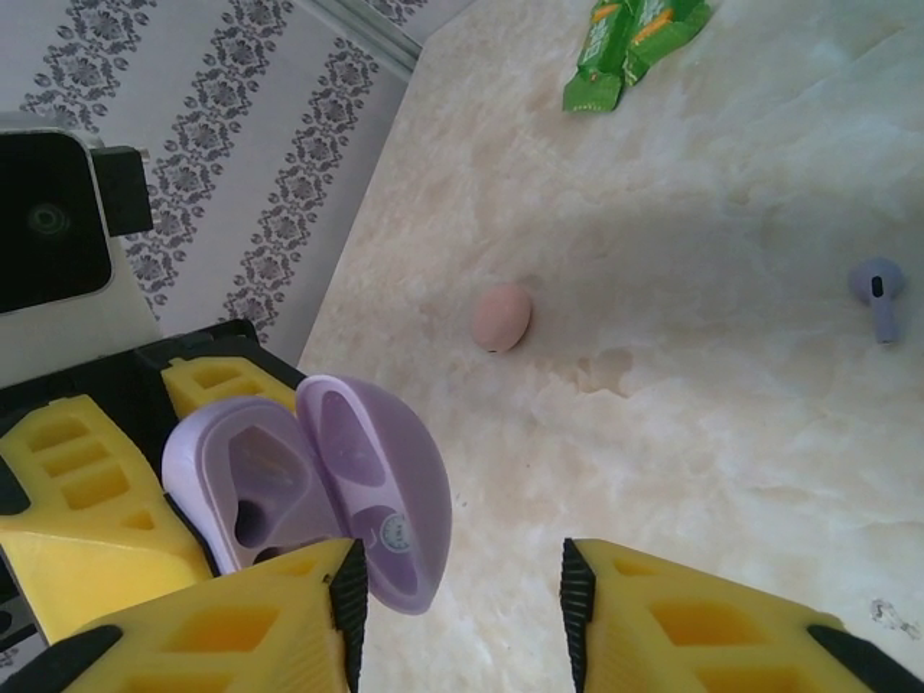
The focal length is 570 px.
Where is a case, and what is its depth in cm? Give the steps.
Location: (311, 484)
Endpoints: (165, 448), (451, 512)
Apparent size = √((451 - 165)² + (512 - 448)²) = 293 px
Real size ≈ 5.3 cm
Depth = focal length × real size / apparent size = 570 × 5.3 / 293 = 10.3 cm
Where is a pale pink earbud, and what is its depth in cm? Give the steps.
Location: (501, 316)
Endpoints: (497, 353), (507, 283)
Apparent size = √((507 - 497)² + (353 - 283)²) = 71 px
Real size ≈ 4.8 cm
Depth = focal length × real size / apparent size = 570 × 4.8 / 71 = 38.5 cm
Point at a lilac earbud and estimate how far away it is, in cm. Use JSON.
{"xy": [877, 289], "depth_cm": 20.1}
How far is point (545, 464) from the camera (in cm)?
32.2
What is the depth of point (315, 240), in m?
0.791
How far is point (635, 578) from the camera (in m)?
0.075
